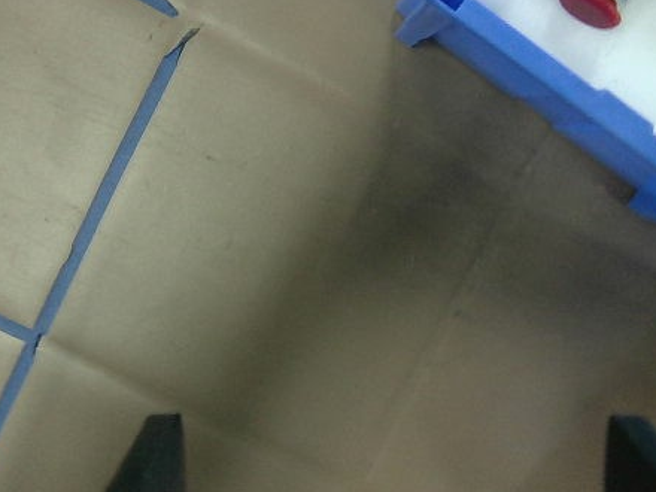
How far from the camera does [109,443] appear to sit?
18.91 inches

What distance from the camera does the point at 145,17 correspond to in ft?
1.402

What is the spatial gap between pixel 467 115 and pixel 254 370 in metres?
0.221

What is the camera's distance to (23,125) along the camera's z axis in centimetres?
43.9

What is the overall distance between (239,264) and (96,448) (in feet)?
0.534

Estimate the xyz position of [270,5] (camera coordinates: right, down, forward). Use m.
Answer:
(-0.036, -0.152, 0.427)

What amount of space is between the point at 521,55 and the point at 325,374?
255 millimetres

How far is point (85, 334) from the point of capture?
466mm

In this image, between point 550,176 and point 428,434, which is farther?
point 428,434

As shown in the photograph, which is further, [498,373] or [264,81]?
[498,373]

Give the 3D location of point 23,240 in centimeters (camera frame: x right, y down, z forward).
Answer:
(-20.0, -0.4, 45.3)

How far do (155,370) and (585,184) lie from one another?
31.1 centimetres

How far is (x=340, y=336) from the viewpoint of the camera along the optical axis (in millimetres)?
467

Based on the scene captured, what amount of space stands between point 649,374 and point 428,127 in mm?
227

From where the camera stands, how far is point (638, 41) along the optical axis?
1.374 ft

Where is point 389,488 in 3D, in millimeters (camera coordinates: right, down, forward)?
(43, 168, 488)

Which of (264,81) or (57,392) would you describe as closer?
(264,81)

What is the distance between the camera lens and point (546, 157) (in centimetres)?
44.6

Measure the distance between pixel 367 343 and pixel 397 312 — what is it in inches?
1.15

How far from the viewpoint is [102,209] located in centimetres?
45.0

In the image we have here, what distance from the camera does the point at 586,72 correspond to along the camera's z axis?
42.1cm
